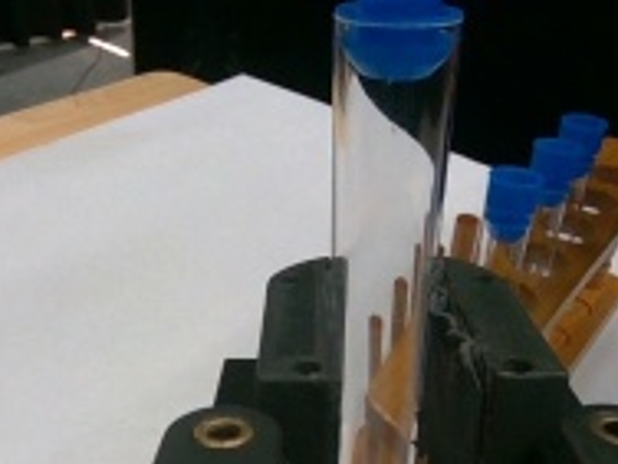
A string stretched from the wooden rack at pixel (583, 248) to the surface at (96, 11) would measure 2542 mm.
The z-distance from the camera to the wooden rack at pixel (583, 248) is 267 mm.
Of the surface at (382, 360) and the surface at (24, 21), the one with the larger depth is the surface at (24, 21).
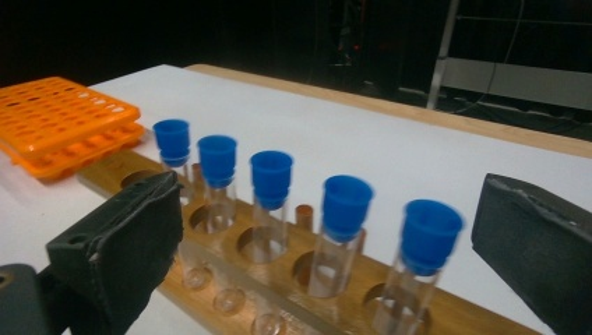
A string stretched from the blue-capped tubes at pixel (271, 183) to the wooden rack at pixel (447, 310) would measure 76 mm.
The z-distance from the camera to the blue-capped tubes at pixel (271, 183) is 111 mm.
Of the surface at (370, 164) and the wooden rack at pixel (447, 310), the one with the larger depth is the surface at (370, 164).
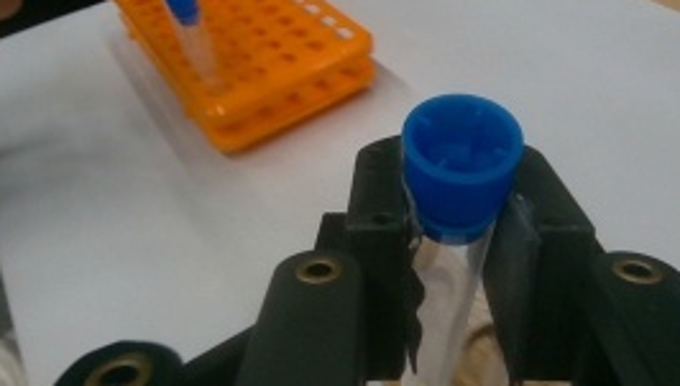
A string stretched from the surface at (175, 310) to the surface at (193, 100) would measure 128 mm.
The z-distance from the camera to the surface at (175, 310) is 302 mm.
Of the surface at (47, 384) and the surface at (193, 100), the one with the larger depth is the surface at (193, 100).
